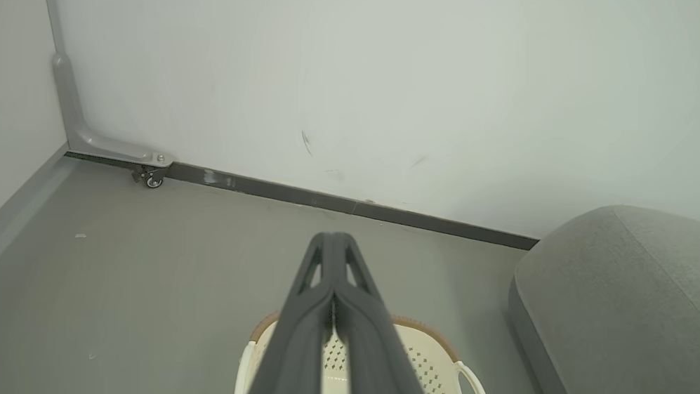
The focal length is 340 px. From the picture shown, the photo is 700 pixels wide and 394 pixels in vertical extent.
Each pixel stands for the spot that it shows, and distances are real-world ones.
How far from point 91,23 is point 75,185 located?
34.1cm

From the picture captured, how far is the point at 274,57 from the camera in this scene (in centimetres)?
70.4

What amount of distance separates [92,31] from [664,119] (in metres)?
1.254

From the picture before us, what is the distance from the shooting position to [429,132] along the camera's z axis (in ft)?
2.669

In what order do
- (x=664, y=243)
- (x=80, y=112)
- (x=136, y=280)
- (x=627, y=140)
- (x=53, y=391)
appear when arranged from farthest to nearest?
(x=627, y=140), (x=80, y=112), (x=136, y=280), (x=664, y=243), (x=53, y=391)

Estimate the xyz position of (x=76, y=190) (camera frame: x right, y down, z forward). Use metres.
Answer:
(-0.603, -0.015, 0.724)

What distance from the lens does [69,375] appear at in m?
0.465

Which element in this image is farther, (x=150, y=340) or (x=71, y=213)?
(x=71, y=213)

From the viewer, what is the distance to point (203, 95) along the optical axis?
0.743 metres

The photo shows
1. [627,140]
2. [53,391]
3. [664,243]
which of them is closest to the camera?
[53,391]

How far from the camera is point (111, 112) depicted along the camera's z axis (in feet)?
2.472

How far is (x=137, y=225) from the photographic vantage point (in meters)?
0.707

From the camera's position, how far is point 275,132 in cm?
80.3

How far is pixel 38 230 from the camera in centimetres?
62.4

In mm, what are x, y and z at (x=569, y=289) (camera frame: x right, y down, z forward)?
(396, 166, 614)

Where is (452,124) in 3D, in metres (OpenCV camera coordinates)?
(0.235, -0.166, 0.803)

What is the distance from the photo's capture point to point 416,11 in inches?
25.97

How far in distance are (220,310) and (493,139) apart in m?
0.709

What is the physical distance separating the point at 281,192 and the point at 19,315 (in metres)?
0.565

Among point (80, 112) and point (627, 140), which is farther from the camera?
point (627, 140)

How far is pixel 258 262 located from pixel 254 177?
0.245 metres

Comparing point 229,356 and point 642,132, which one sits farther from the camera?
point 642,132
